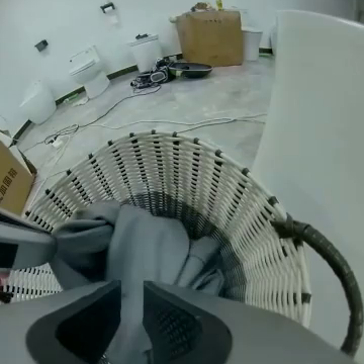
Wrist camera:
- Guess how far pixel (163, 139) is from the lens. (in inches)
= 9.7
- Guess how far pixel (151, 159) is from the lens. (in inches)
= 10.6
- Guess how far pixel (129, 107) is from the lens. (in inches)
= 49.7
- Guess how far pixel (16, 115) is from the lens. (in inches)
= 65.1
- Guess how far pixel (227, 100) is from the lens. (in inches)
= 44.0
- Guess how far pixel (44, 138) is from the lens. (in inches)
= 52.3
